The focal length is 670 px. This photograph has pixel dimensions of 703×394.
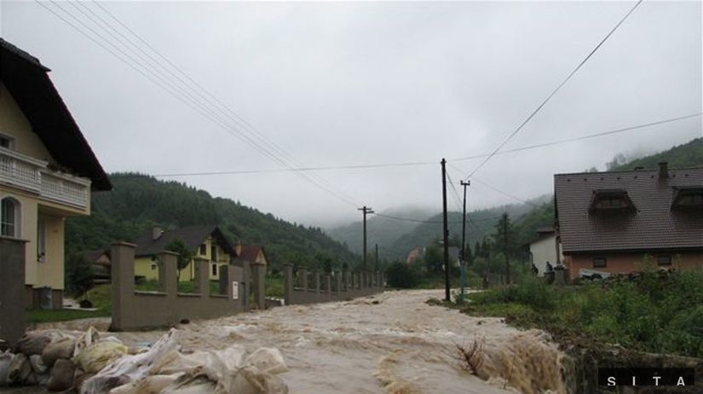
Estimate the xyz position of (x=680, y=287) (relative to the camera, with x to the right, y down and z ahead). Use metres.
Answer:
(11.52, 3.18, 23.55)

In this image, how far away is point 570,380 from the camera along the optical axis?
1362 cm

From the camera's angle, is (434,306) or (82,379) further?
(434,306)

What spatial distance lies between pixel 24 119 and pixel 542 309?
815 inches

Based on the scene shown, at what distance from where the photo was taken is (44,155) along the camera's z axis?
25.2 m

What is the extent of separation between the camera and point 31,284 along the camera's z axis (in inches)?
878

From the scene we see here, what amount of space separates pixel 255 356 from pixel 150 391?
168cm

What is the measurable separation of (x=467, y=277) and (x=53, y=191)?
61.2m

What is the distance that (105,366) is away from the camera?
25.1ft

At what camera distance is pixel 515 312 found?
23594mm

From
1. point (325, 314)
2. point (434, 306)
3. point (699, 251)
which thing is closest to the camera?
point (325, 314)

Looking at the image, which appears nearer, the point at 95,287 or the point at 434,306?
the point at 434,306

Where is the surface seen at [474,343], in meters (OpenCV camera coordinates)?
(2.31, 2.75, 12.66)

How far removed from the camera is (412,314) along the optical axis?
26.5 meters

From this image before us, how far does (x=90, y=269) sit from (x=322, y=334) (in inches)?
1264

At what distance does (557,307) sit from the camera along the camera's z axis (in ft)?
86.2

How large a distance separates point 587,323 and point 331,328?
8.53 m

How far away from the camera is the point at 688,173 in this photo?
155ft

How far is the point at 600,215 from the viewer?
45.0 m

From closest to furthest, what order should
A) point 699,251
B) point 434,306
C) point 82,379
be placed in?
point 82,379 < point 434,306 < point 699,251

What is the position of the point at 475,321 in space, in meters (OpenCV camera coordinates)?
(3.86, 3.87, 20.83)

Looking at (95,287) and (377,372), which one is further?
(95,287)

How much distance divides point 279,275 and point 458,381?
4998cm
